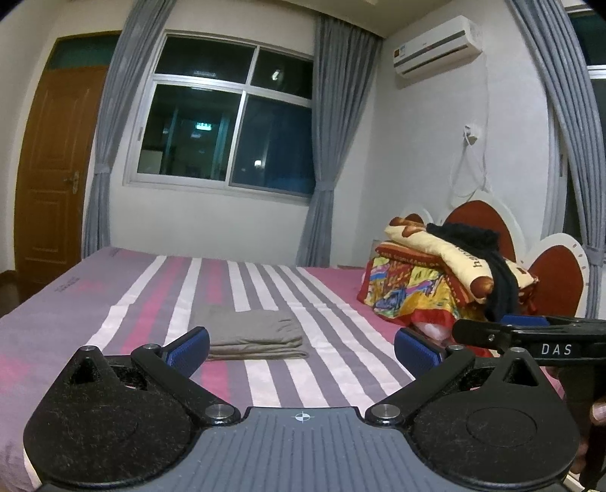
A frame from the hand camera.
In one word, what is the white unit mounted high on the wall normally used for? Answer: Cooling
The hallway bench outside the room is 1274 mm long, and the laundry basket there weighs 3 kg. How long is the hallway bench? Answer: The hallway bench is 1274 mm long.
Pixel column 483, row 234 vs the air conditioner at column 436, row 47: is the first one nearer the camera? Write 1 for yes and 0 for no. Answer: 1
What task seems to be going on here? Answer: Folding cloth items
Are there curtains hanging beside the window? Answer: Yes, curtains hang on both sides of the window.
